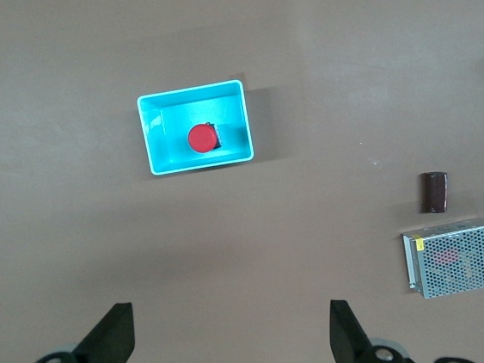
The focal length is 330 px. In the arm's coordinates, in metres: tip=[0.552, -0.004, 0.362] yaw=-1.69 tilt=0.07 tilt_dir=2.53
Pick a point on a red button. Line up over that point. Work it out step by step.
Red button: pixel (203, 137)
Spot straight below the gripper: (255, 188)
Error right in the picture ~ -0.065 m
Error up in the picture ~ 0.084 m
Picture right, in the arm's axes = (cos(yaw), sin(yaw)) = (cos(-1.69), sin(-1.69)) = (-0.119, -0.993)
Picture up, in the arm's axes = (-sin(yaw), cos(yaw)) = (0.993, -0.119)
Move = error right * picture right + error up * picture up = -0.065 * (-0.119, -0.993) + 0.084 * (0.993, -0.119) = (0.091, 0.055) m
New position = tip + move = (0.552, -0.004) + (0.091, 0.055) = (0.643, 0.051) m
Length of the move = sqrt(0.091**2 + 0.055**2) = 0.106 m
Lined up before the move (within 0.02 m)? 0.106 >= 0.02, so no
